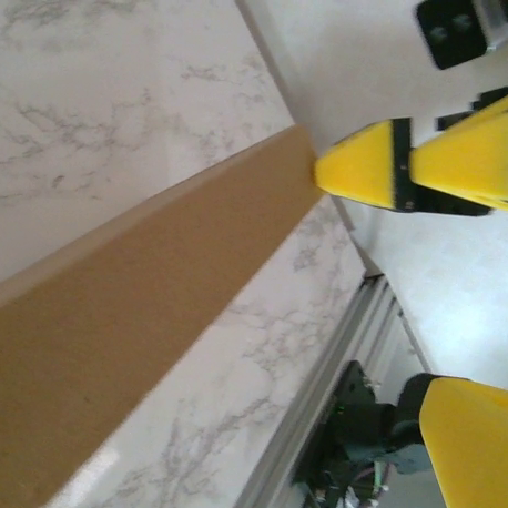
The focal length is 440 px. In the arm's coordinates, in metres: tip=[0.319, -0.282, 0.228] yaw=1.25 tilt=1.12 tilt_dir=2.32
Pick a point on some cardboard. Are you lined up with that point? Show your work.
Cardboard: pixel (67, 343)
Spot straight below the gripper: (77, 409)
Gap right in the picture ≈ -0.005 m
Gap up in the picture ≈ 0.019 m
Picture right, in the arm's axes = (cos(yaw), sin(yaw)) = (cos(1.25), sin(1.25)) = (0.315, 0.949)
Picture up, in the arm's axes = (-sin(yaw), cos(yaw)) = (-0.949, 0.315)
Move = gap right × picture right + gap up × picture up = -0.005 × (0.315, 0.949) + 0.019 × (-0.949, 0.315) = (-0.020, 0.001) m
Target = tip + move = (0.319, -0.282) + (-0.020, 0.001) = (0.299, -0.281) m
Length of the move = √((-0.020)² + 0.001²) = 0.02002 m
Lined up (within 0.02 m)? 0.02002 ≥ 0.02, so no
